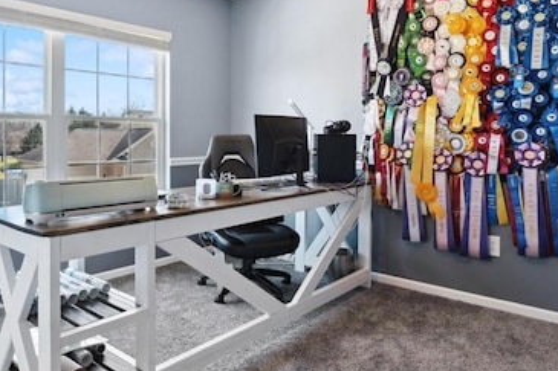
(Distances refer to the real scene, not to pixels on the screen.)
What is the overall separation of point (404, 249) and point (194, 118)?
6.98 ft

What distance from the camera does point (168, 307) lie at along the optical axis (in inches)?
118

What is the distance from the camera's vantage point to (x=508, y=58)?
2.92m

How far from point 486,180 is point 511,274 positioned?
62 cm

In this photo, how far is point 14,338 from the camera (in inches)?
67.5

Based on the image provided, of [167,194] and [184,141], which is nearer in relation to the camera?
[167,194]

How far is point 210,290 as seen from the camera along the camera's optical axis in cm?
331

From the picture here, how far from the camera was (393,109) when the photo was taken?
344cm

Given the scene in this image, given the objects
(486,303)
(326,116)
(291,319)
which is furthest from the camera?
(326,116)

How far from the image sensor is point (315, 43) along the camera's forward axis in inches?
153

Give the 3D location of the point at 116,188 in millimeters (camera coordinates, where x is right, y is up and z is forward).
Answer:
(-670, -10, 1802)

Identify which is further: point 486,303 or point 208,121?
point 208,121

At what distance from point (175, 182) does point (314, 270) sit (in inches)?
67.1

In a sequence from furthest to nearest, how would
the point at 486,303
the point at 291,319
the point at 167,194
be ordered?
the point at 486,303, the point at 291,319, the point at 167,194

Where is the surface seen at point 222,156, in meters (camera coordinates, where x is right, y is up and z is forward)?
(-0.41, 0.22, 3.19)

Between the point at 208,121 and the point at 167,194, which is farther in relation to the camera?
the point at 208,121

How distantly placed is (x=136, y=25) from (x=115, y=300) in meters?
2.34

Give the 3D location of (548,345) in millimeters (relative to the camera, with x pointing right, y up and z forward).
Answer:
(1439, -851, 2731)

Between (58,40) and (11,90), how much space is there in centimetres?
50

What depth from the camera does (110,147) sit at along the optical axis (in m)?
3.53

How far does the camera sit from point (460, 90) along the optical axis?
3.16m

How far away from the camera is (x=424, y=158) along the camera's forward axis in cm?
331

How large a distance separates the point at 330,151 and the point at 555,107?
4.43 ft
